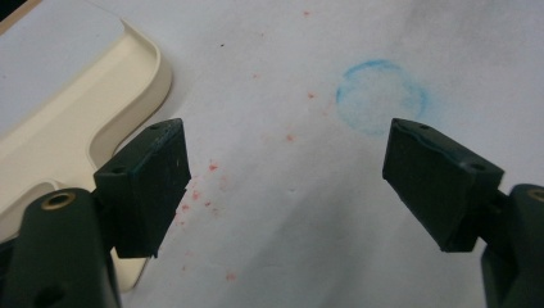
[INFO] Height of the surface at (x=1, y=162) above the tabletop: 0.0 centimeters
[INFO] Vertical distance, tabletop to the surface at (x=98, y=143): 1.6 centimeters
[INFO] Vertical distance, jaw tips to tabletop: 3.8 centimeters
